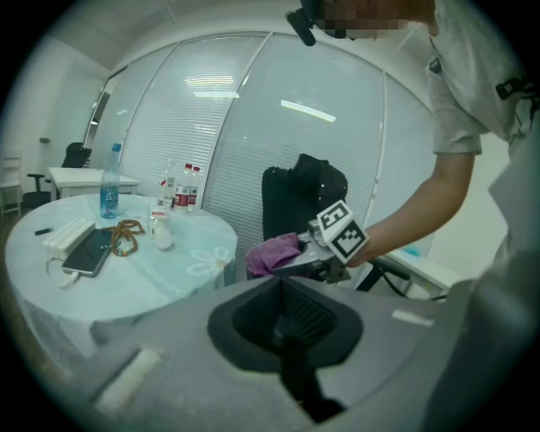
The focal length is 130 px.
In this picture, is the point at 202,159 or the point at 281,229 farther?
the point at 202,159

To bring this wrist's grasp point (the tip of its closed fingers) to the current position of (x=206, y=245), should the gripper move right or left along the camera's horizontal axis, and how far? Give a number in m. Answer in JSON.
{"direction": "left", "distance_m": 0.203}

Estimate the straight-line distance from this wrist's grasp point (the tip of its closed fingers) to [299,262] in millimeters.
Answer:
120

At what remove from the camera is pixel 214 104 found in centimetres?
67.5

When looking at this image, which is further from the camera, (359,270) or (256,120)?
(359,270)

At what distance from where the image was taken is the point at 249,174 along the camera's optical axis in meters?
0.764

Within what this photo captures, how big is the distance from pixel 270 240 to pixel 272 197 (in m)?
0.304

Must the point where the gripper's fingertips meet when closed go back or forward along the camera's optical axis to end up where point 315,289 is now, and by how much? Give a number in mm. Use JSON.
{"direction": "back", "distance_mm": 29}

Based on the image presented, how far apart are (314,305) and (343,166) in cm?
90.3

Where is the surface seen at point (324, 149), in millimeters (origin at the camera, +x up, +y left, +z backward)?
(423, -323, -741)

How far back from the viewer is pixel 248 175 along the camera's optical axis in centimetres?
76.6

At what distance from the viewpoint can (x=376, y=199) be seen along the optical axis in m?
0.790

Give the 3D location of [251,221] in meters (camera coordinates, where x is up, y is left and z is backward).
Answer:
(-0.042, 0.145, -0.810)

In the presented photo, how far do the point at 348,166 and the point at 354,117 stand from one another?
0.394 m

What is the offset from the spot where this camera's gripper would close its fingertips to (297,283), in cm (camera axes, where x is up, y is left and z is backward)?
(-0.2, -1.0, 1.6)

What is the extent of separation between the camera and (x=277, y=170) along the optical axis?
1.829 ft

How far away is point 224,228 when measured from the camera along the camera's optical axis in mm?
513

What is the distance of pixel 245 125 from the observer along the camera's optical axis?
0.713m

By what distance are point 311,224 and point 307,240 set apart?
3.6cm

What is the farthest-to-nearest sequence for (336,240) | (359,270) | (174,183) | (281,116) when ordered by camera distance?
1. (359,270)
2. (281,116)
3. (174,183)
4. (336,240)

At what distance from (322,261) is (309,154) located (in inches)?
28.53

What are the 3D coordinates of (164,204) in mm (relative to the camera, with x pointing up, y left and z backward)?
(46, 492, -463)

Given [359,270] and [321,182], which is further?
[359,270]

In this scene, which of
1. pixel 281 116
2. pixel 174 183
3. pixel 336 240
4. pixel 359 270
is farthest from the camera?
pixel 359 270

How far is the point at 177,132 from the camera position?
700 mm

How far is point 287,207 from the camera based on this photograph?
552 mm

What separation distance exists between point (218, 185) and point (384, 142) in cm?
125.8
